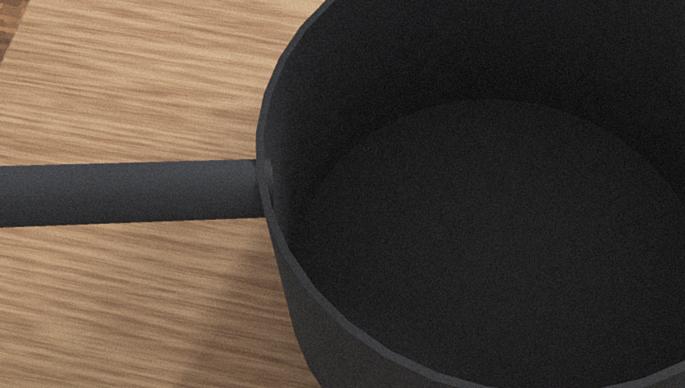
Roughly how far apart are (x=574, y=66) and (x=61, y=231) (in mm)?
254

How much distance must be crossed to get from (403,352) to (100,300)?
0.141 metres

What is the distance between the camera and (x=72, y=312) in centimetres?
49.4

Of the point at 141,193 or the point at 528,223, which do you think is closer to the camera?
the point at 141,193

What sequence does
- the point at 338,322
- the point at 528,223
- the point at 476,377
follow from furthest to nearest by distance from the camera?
the point at 528,223
the point at 476,377
the point at 338,322

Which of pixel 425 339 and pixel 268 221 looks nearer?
pixel 268 221

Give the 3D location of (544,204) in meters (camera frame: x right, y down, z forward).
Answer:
(0.095, 0.005, 0.509)

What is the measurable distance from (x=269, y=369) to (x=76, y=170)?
0.142 meters

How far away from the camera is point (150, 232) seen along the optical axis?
0.514 m

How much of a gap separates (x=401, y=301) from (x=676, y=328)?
4.77 inches

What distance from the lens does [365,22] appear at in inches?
18.06

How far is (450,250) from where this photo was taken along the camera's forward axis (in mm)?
499

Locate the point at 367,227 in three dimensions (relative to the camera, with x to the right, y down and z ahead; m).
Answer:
(0.012, 0.016, 0.506)

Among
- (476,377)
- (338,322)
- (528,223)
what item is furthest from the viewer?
(528,223)

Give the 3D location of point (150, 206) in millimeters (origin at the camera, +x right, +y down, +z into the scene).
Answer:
(-68, 4, 385)

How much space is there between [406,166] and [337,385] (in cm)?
12.9

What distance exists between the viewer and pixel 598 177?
1.691 feet

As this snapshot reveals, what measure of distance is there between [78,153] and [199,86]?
0.069m

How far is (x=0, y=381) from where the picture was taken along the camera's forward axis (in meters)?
0.479

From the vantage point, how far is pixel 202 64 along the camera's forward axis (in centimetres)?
56.2

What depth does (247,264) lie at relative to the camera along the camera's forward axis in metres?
0.504

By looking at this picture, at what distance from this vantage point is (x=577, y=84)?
20.19 inches
